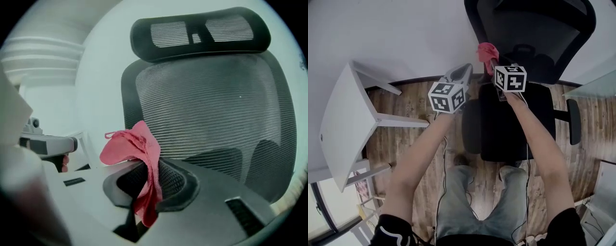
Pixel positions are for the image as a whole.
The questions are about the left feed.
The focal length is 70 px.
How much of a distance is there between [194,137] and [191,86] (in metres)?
0.10

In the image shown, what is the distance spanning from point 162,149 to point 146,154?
0.05 meters

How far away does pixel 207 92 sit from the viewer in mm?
109

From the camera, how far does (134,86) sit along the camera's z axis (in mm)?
190

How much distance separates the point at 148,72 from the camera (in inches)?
6.99

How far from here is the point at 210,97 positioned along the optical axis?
10.7 centimetres

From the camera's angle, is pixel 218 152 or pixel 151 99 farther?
pixel 151 99

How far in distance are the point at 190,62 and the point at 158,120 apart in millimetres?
147

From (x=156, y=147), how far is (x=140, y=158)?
0.03 meters

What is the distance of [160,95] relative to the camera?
0.501 ft

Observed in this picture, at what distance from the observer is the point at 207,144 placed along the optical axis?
100 mm

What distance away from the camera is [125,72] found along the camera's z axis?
7.87 inches

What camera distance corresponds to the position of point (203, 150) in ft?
0.33

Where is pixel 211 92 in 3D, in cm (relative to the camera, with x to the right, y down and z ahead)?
(10.2, -5.3, 10.6)

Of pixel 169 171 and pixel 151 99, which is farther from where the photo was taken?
pixel 151 99

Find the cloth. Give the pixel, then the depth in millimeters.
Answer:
(136,150), 99 millimeters

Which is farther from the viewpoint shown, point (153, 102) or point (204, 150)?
point (153, 102)

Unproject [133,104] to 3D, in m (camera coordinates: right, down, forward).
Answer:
(-0.053, -0.045, 0.180)
